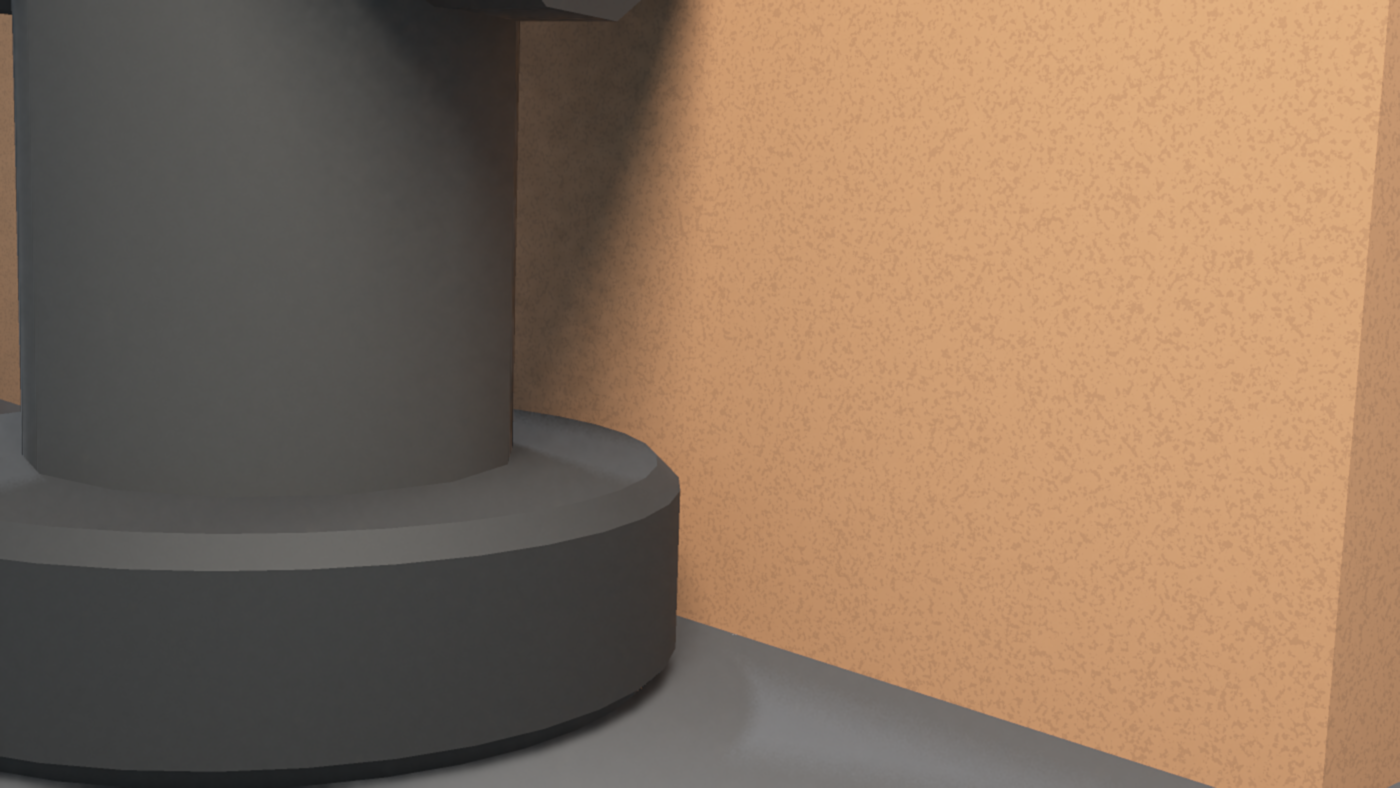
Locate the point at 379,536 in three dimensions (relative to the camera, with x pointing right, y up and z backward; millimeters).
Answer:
(-43, -19, -233)

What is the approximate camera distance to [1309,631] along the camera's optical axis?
0.765 feet

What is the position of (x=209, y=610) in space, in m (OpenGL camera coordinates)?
(-0.064, -0.028, -0.225)

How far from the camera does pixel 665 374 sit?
32.5cm

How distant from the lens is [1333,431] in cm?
22.9

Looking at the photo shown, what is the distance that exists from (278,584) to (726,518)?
107 millimetres

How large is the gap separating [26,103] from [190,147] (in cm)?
3.4

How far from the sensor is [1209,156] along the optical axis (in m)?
0.24

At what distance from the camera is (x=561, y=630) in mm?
249

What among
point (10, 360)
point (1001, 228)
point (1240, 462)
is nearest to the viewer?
point (1240, 462)

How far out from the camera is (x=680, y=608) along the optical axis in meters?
0.33

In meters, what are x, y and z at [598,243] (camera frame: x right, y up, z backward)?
(-0.020, 0.029, -0.336)

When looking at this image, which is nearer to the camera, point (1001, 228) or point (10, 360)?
point (1001, 228)

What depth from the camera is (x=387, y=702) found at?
23.3 centimetres

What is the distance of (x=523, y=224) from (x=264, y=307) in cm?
11.0

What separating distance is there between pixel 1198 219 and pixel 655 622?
0.337 ft

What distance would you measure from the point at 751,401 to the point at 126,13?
12.3 cm

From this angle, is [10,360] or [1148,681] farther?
[10,360]

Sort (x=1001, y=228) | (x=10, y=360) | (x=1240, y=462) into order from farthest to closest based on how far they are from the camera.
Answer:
1. (x=10, y=360)
2. (x=1001, y=228)
3. (x=1240, y=462)

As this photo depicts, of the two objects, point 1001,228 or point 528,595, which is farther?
point 1001,228

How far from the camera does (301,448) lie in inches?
9.95

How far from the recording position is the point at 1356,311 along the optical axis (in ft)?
0.74

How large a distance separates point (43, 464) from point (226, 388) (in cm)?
3.6
